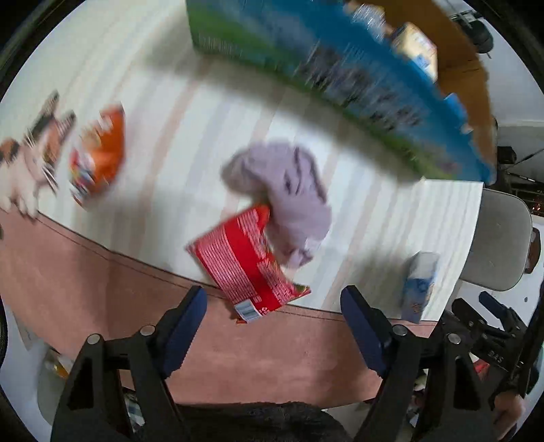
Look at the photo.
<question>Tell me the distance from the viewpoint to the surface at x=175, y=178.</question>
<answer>That's 14.3 centimeters.</answer>
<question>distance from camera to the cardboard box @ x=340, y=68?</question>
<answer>Somewhere near 10.8 centimeters.</answer>
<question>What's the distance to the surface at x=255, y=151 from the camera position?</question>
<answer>15.1 centimeters or so.</answer>
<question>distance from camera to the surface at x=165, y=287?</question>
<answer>Somewhere near 16.0 centimeters.</answer>
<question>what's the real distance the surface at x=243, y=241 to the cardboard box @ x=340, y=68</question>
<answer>My estimate is 14.5 centimeters.</answer>
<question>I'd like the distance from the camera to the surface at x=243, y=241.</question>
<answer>Estimated at 15.4 centimeters.</answer>
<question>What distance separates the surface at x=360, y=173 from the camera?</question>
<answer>Somewhere near 17.8 centimeters.</answer>
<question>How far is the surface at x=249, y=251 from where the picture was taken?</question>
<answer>Roughly 15.5 centimeters.</answer>
